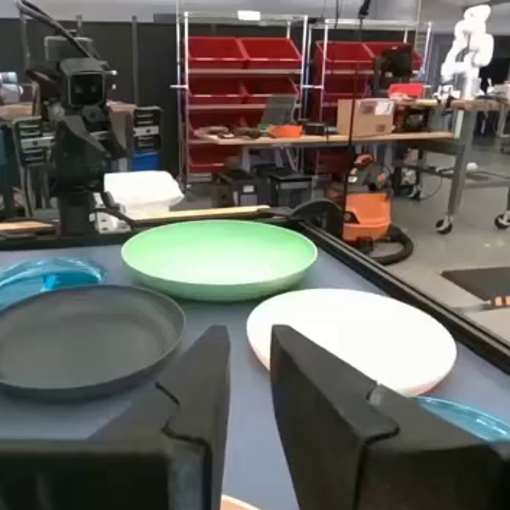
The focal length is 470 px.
Q: how far till the fingertips are even with the white plate at (370, 330)
(Unit: mm) Leave out the unit.
A: 314
Q: In the left-right direction, how far is the white plate at (370, 330) from the fingers (mm)? Leave out the unit. Positive means right.
A: +157
